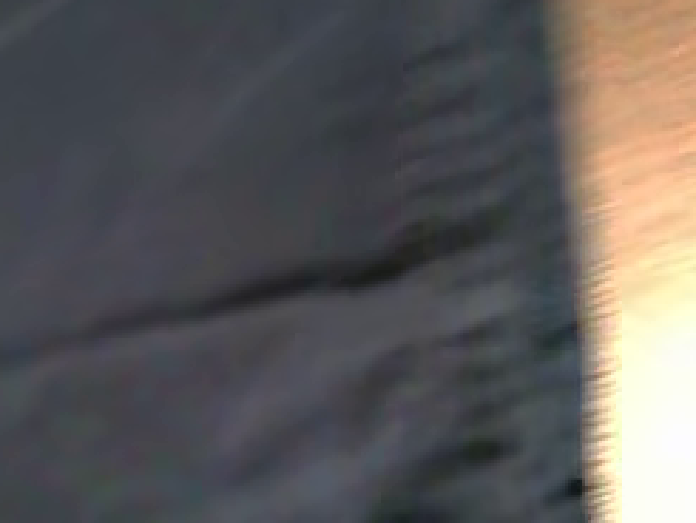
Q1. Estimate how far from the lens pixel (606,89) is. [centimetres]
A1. I'd say 17.2 cm.

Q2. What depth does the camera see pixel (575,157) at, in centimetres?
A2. About 17.5 cm from the camera.

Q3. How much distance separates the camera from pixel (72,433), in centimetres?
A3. 18.7 cm or so.

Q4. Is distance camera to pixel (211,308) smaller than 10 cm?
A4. No

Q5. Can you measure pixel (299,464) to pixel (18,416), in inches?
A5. I get 2.4 in.

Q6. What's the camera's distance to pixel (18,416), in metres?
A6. 0.185 m.

